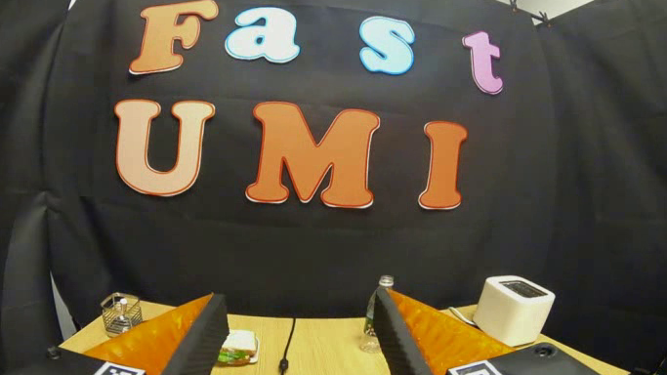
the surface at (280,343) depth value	682mm
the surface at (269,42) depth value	846mm
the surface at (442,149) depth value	945mm
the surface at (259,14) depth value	824mm
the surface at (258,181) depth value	868mm
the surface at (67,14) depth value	640mm
